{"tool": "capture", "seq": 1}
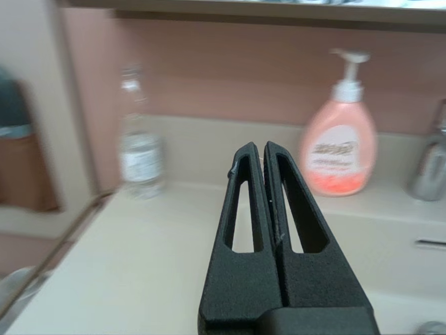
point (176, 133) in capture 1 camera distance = 0.576 m
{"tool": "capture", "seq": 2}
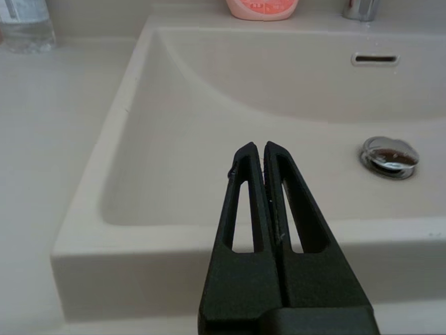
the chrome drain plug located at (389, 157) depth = 0.385 m
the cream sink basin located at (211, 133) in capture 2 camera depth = 0.380 m
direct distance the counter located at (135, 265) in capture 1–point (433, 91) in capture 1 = 0.511 m
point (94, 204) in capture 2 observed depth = 0.152 m
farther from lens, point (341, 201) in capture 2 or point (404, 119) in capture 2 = point (404, 119) in capture 2
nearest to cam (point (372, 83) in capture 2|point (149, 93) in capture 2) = point (149, 93) in capture 2
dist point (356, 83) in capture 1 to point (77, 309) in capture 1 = 0.459 m
